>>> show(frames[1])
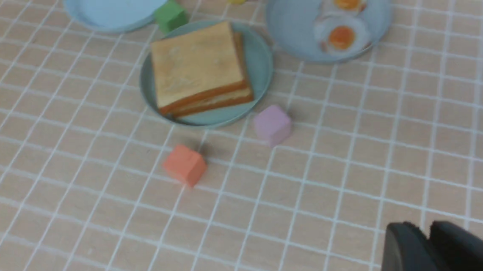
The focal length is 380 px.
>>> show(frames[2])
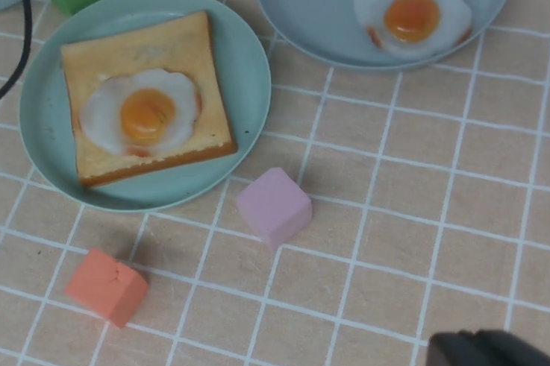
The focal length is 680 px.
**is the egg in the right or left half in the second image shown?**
Left

